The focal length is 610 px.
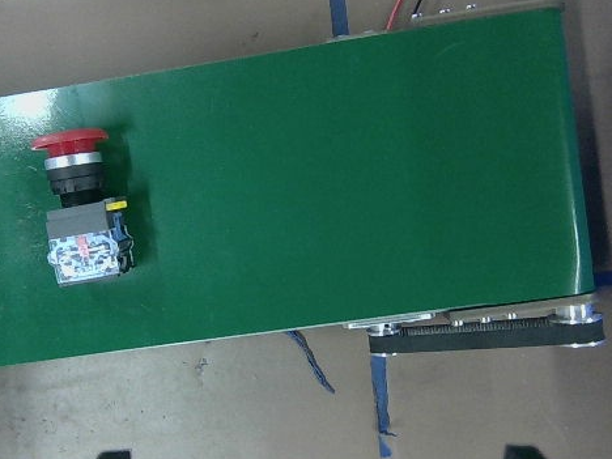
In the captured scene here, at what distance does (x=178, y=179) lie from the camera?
33.2cm

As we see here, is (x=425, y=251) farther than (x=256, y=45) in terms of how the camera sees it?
No

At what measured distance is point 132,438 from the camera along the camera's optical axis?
1.342 ft

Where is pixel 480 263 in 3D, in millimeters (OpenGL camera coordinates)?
(93, -18, -330)

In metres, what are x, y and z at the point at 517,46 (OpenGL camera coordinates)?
(0.110, 0.095, -0.326)

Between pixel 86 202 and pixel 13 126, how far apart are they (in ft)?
0.207

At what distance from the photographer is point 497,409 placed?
0.404 meters

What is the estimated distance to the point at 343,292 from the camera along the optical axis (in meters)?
0.332

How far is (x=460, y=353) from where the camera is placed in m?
0.404

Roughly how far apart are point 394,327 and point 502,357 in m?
0.096

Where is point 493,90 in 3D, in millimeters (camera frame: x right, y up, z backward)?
(98, 73, -328)

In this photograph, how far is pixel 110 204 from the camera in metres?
0.321

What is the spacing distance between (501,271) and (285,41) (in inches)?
7.81

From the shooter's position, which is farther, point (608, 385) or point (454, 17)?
point (608, 385)

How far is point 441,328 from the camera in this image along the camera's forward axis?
1.129ft

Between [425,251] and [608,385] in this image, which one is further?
[608,385]

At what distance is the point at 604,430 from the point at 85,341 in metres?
0.332

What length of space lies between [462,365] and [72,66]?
326 mm

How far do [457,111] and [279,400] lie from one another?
21.7 centimetres

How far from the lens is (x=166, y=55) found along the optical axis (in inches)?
15.74

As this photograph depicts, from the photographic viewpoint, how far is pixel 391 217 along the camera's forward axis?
331 mm
